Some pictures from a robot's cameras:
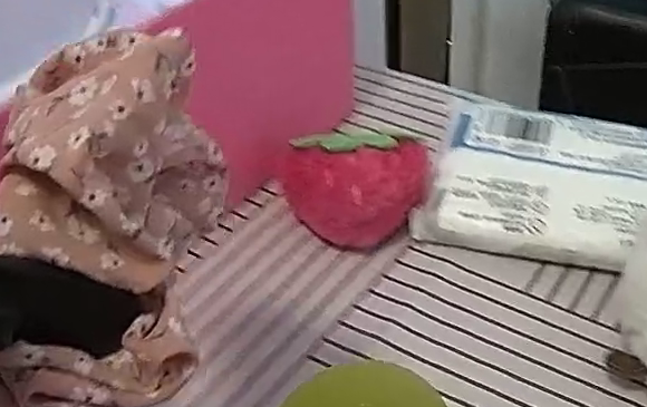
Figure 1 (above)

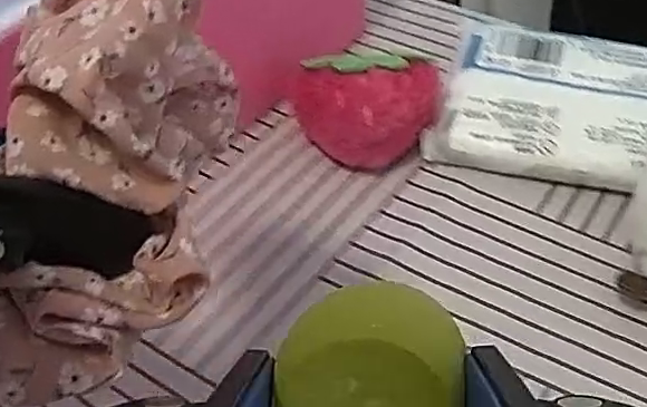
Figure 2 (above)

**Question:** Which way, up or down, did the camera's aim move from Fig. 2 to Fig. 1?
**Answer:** up

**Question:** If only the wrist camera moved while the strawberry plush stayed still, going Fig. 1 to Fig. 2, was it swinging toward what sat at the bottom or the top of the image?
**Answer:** the bottom

